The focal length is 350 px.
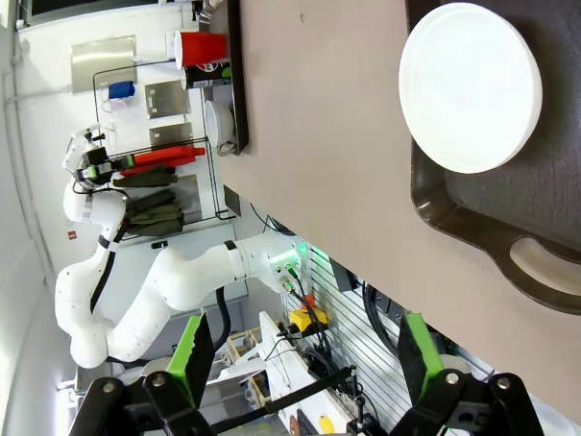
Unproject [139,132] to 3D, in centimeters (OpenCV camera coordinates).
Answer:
(-159.5, -91.3, 337.9)

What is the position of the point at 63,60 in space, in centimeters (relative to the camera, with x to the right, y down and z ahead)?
(-230.2, -160.2, 275.1)

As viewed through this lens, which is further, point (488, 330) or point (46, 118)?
point (46, 118)

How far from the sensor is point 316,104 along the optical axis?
1.543 ft

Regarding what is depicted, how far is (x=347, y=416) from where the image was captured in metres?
0.824

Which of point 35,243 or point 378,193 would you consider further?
point 35,243

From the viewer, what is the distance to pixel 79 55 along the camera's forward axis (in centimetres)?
279.9

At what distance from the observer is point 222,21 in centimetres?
75.7

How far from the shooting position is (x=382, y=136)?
0.362m

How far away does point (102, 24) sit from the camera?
2.806 meters

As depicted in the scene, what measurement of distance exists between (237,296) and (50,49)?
3752mm

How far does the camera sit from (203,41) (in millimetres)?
704

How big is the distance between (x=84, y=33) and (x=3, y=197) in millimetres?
1798

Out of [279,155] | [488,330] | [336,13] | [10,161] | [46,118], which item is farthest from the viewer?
[46,118]

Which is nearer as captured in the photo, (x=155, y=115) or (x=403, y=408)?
(x=403, y=408)

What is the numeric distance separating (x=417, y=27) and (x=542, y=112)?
0.107m

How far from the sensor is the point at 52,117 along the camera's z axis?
2885 mm

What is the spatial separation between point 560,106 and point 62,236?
4.157 meters

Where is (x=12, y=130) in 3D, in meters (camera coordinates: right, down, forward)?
(-2.724, -0.877, 2.562)

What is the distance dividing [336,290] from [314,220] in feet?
1.155

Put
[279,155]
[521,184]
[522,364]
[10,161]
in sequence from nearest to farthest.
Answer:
[521,184], [522,364], [279,155], [10,161]

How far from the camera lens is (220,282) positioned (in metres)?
0.896

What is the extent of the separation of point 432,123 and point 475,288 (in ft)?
0.526
